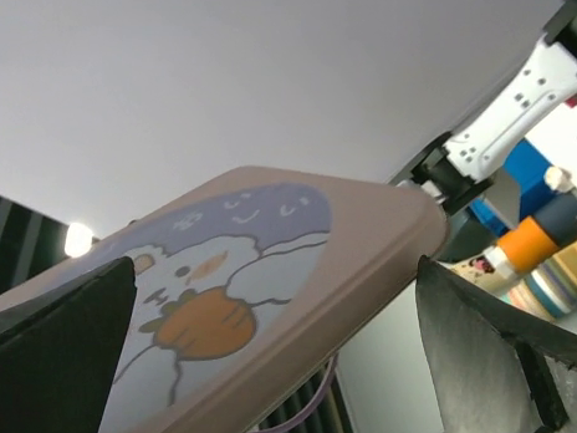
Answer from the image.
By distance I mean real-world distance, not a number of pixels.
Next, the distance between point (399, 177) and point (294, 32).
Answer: 24.9 centimetres
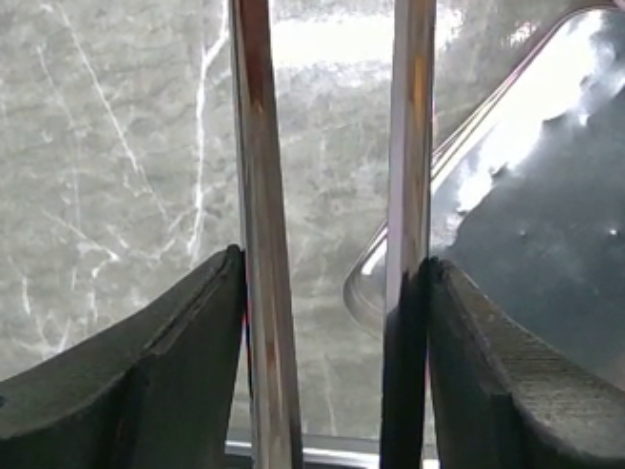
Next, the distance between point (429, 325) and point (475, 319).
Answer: 3.2 centimetres
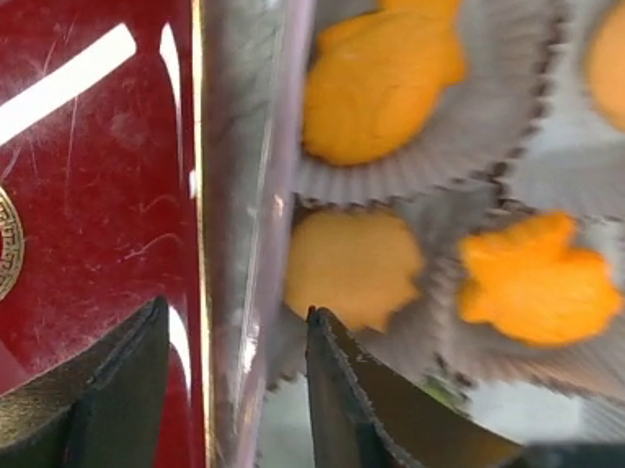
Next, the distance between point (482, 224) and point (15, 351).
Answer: 15.0 centimetres
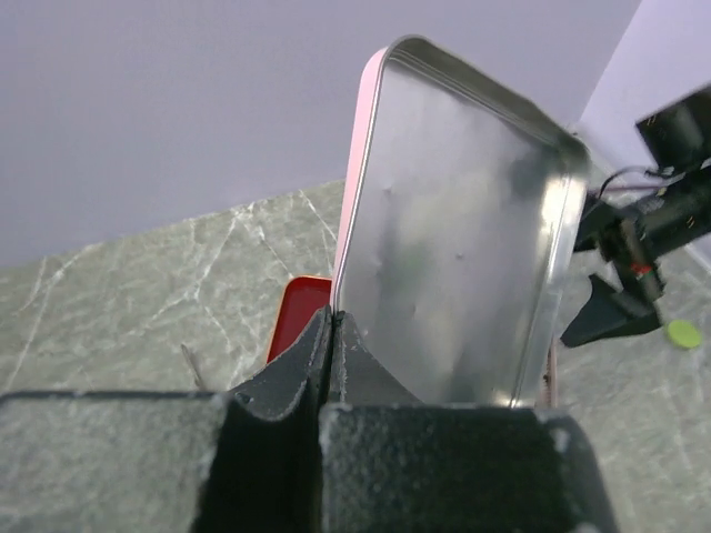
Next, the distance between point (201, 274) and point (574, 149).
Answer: 55.9 centimetres
